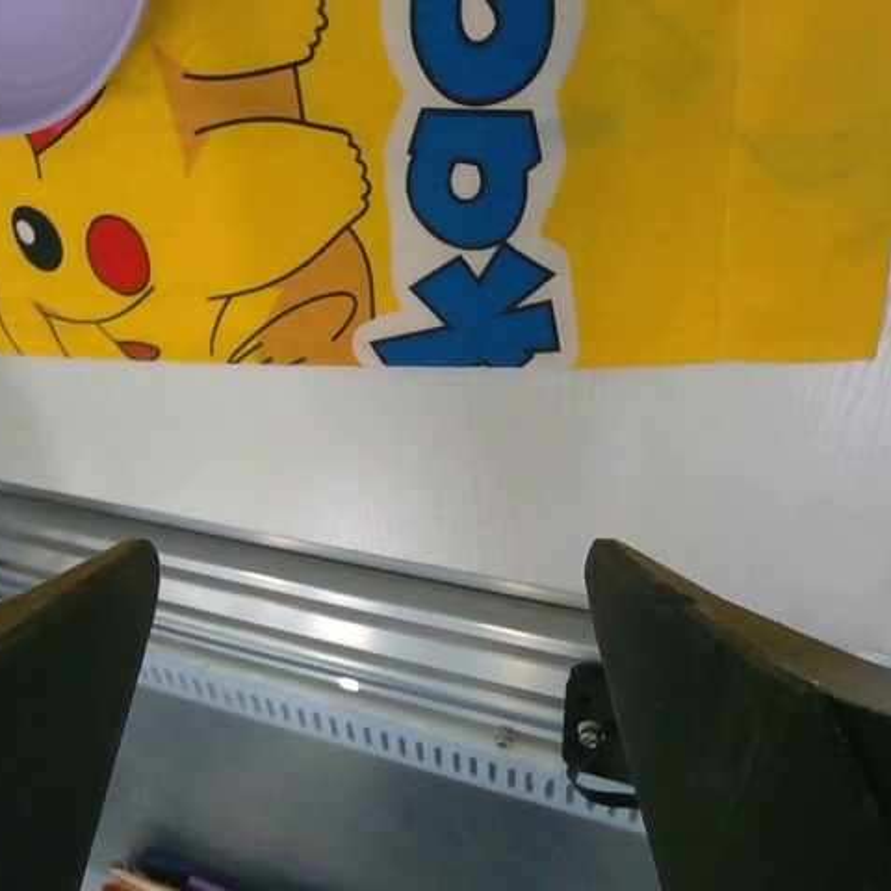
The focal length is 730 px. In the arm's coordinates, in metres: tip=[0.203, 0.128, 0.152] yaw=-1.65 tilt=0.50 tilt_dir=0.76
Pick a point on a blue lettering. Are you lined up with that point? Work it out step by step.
Blue lettering: pixel (472, 73)
Spot straight below the gripper: (520, 321)
Gap right in the picture ≈ -0.022 m
Gap up in the picture ≈ 0.079 m
Picture right, in the arm's axes = (cos(yaw), sin(yaw)) = (cos(-1.65), sin(-1.65)) = (-0.079, -0.997)
Picture up, in the arm's axes = (-sin(yaw), cos(yaw)) = (0.997, -0.079)
Move = gap right * picture right + gap up * picture up = -0.022 * (-0.079, -0.997) + 0.079 * (0.997, -0.079) = (0.081, 0.016) m
Goal = tip + move = (0.203, 0.128) + (0.081, 0.016) = (0.284, 0.144) m
Length of the move = sqrt(0.081^2 + 0.016^2) = 0.083 m
Lined up (within 0.02 m)? 0.083 >= 0.02, so no
